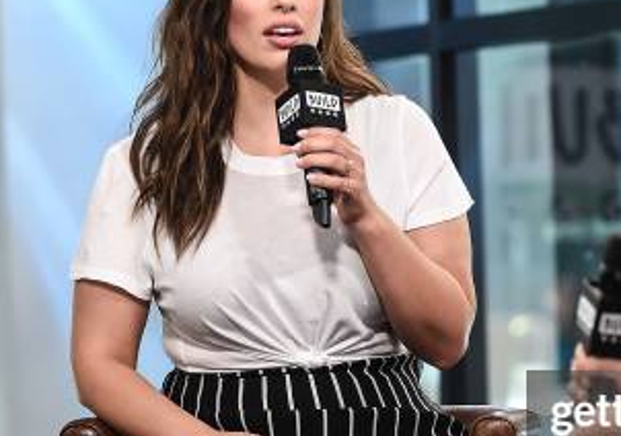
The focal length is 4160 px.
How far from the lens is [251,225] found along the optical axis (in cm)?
593

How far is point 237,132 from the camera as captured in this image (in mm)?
6078

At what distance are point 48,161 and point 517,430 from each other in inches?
153

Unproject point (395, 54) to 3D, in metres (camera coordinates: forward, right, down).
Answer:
(10.11, 0.21, -0.40)

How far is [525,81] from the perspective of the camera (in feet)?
32.1

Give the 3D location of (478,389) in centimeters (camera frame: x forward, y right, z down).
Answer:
(995, 40, 41)

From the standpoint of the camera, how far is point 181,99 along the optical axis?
610 centimetres

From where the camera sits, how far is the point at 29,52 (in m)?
9.64

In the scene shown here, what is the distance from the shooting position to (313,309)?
585 cm

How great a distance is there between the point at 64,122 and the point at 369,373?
3.94 m

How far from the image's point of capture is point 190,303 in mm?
5876

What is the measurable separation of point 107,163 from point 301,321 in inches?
19.0

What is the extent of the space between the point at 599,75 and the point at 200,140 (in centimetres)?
352

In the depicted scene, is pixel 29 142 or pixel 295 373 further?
pixel 29 142

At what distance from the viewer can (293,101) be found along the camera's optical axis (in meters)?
5.40

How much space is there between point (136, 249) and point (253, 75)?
1.02ft

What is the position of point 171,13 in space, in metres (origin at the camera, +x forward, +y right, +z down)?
(6.13, -0.20, -0.30)

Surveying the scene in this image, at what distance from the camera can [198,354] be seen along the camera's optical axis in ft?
19.4

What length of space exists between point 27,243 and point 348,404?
3.91 metres

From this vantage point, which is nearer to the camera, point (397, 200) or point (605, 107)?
point (397, 200)
